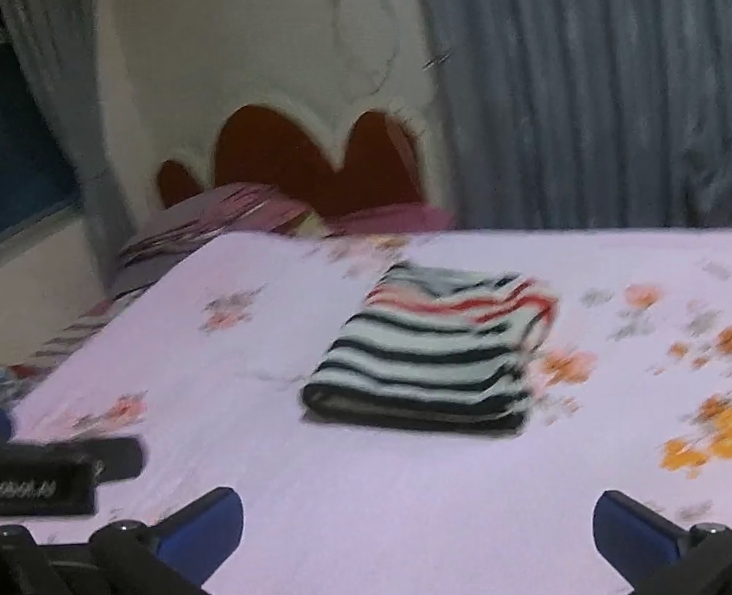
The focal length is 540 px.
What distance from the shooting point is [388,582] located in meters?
0.339

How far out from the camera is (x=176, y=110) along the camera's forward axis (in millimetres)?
2359

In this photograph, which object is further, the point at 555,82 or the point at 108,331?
the point at 555,82

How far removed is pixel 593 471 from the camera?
0.382 meters

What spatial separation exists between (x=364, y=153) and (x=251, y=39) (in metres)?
0.726

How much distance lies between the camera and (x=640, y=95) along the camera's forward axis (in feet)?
4.956

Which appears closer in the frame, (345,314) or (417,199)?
(345,314)

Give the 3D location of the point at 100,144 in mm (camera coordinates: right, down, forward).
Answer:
(-1223, -728, 2227)

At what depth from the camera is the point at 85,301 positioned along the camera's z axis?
2226 mm

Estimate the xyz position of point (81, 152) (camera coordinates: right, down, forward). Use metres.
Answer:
(-1.276, -0.678, 2.136)

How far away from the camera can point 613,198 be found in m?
1.691

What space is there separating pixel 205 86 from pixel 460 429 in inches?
87.89

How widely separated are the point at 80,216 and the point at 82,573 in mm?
2530

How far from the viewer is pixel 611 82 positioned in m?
1.536

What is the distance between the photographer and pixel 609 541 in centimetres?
10.6

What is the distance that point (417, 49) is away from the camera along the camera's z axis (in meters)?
1.840

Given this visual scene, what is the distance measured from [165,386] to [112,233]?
6.211 feet

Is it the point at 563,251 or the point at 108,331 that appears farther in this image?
the point at 108,331

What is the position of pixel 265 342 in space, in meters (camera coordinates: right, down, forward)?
(-0.134, 0.058, 0.716)

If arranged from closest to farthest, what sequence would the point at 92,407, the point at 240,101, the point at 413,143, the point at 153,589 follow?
the point at 153,589, the point at 92,407, the point at 413,143, the point at 240,101

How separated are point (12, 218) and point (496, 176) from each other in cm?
198.9

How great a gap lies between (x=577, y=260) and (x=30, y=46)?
2.298 m

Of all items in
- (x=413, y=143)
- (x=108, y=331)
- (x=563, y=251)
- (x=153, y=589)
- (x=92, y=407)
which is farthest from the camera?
(x=413, y=143)
